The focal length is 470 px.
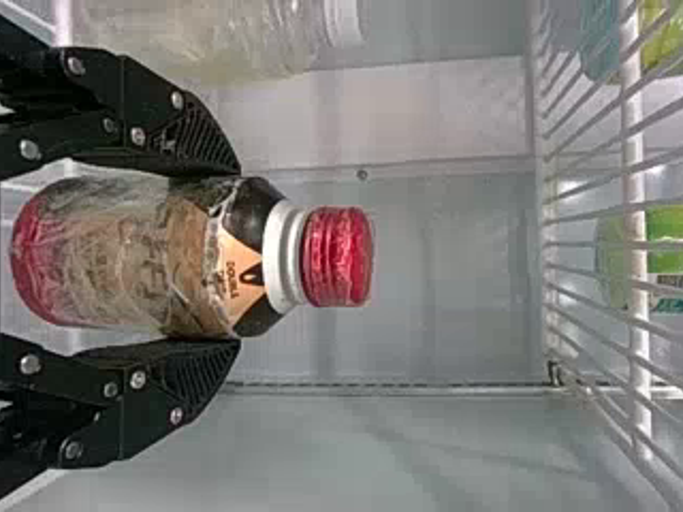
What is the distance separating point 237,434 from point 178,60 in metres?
0.230

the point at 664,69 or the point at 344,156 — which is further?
the point at 344,156

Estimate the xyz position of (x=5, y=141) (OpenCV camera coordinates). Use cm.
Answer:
(-6.8, -2.3, 10.1)

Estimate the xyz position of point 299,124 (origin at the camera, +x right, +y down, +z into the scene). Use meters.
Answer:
(-0.036, -0.116, 0.413)

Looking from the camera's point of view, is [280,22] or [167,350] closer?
[167,350]

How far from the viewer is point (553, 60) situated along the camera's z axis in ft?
1.100

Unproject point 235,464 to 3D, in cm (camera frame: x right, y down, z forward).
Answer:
(-5.9, 11.7, 26.7)

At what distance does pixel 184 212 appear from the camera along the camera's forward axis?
0.563 feet

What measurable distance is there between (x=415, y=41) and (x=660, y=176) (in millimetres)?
240

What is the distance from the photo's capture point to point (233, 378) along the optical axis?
423 millimetres

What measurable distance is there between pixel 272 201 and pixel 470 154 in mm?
252

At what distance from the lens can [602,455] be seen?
0.786 feet

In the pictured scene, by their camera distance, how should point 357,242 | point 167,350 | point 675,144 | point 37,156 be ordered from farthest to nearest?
point 675,144 → point 357,242 → point 167,350 → point 37,156

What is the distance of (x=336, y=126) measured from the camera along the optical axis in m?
0.406

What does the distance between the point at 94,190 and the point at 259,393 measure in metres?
0.249

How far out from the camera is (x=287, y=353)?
1.417ft

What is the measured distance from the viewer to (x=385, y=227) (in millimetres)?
409

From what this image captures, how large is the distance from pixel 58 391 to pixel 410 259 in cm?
32.1

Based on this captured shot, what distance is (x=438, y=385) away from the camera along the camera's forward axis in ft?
1.208

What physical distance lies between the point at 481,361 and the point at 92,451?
1.081 ft

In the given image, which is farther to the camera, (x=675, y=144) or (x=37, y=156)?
(x=675, y=144)

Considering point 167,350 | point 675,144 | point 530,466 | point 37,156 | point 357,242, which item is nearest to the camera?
point 37,156

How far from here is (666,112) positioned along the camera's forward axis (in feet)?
0.526
